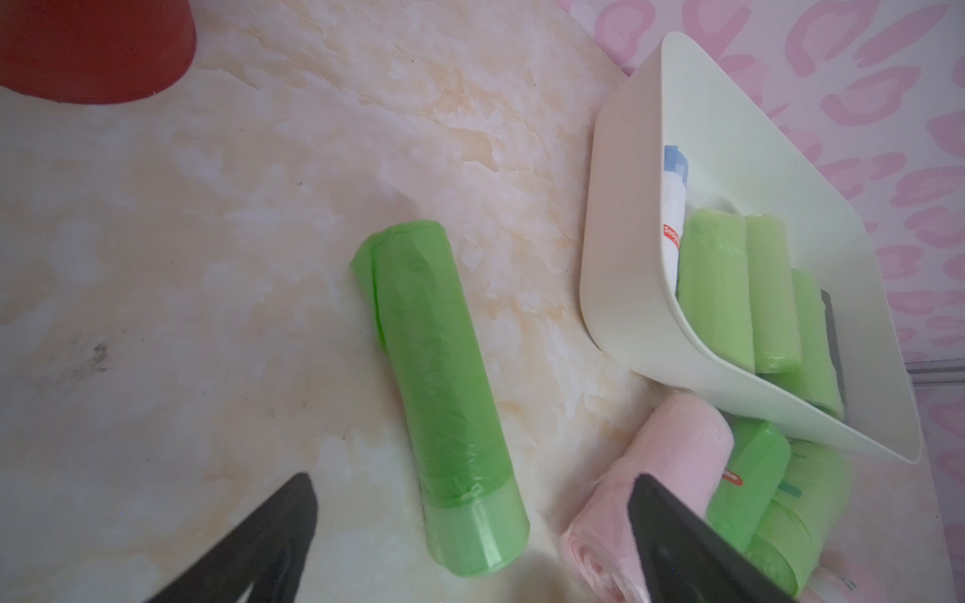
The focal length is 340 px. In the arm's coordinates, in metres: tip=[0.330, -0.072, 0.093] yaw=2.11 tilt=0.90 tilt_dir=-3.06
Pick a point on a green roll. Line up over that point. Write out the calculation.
Green roll: pixel (403, 265)
Where the gripper would land: (388, 458)
Gap right in the picture ≈ -0.009 m (measured parallel to the ground, though from here the point appears right of the landing spot)
Gap up in the picture ≈ 0.080 m
Picture right, in the arm's axes = (cos(yaw), sin(yaw)) = (cos(2.11), sin(2.11)) = (-0.513, 0.858)
Picture up, in the arm's axes = (-sin(yaw), cos(yaw)) = (-0.858, -0.513)
Move = gap right · picture right + gap up · picture up = -0.009 · (-0.513, 0.858) + 0.080 · (-0.858, -0.513) = (-0.064, -0.049) m
New position = tip + move = (0.330, -0.072) + (-0.064, -0.049) = (0.266, -0.121) m
Distance to move = √((-0.064)² + (-0.049)²) = 0.081 m
Already lined up (within 0.02 m)? 0.081 ≥ 0.02, so no
